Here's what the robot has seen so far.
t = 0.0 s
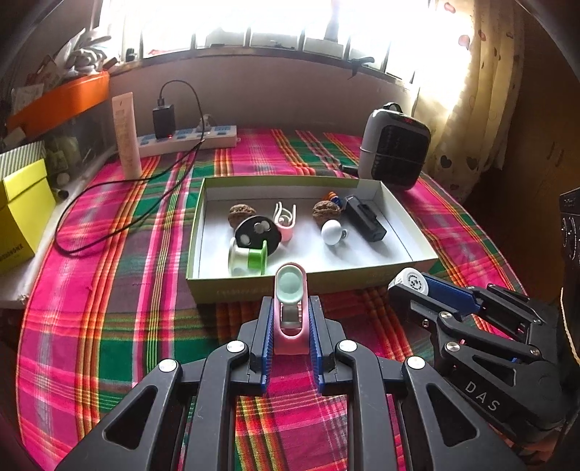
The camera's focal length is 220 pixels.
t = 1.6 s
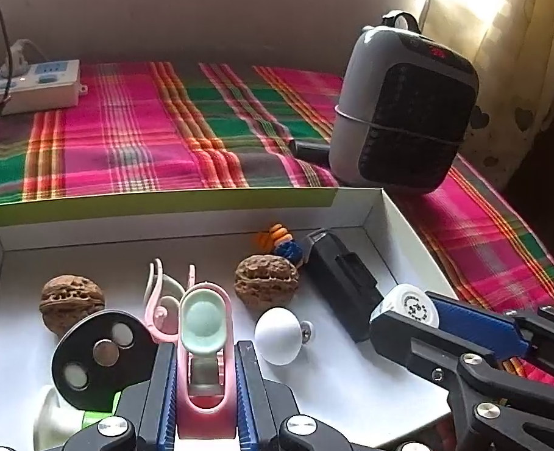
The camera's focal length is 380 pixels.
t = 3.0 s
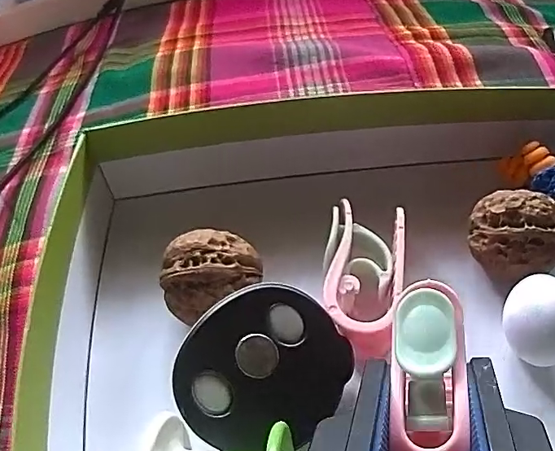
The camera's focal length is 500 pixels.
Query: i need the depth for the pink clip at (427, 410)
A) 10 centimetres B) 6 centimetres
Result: A)
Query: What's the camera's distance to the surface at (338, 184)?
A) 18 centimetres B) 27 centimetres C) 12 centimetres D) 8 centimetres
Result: A)
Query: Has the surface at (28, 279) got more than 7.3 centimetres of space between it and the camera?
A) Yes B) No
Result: A)
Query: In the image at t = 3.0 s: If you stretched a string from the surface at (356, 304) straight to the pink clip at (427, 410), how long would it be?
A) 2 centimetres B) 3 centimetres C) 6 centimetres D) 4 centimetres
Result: D)
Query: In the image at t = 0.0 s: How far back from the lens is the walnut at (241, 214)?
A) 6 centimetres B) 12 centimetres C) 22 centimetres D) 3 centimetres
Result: C)
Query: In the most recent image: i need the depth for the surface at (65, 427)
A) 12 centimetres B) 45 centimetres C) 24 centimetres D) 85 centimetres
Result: A)
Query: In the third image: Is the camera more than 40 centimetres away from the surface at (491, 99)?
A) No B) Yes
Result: A)
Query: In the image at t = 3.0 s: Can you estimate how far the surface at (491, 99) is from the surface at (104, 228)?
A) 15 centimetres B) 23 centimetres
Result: A)
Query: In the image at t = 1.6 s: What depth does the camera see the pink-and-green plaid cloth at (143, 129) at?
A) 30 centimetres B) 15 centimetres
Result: A)
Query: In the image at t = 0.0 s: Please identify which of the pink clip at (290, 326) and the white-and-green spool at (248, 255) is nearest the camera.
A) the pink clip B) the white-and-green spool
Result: A)
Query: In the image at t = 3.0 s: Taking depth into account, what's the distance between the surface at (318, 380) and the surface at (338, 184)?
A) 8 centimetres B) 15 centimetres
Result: A)
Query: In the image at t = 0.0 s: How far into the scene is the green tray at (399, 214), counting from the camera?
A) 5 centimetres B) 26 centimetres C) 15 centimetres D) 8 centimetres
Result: B)
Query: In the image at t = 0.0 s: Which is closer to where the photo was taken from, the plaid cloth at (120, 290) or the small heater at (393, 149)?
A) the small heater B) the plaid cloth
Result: B)
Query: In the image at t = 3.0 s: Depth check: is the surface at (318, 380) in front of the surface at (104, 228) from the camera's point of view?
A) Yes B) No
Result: A)
